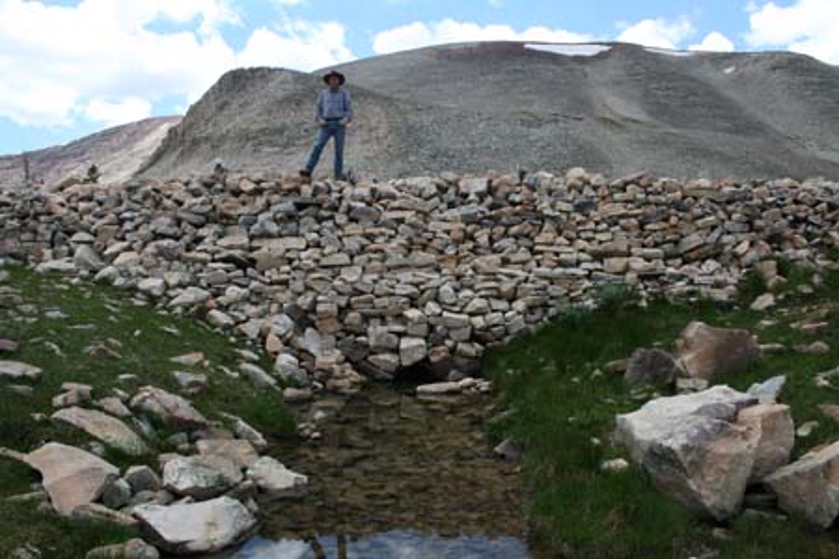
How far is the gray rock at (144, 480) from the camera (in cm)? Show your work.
Opposite edges: (123, 478), (160, 478)
Real span ≈ 38.5 cm
Apparent span = 160 − 123 = 37 px
Focal length ≈ 830 px
Distance = focal length × real span ÷ apparent span = 830 × 38.5 ÷ 37 = 863.6 cm
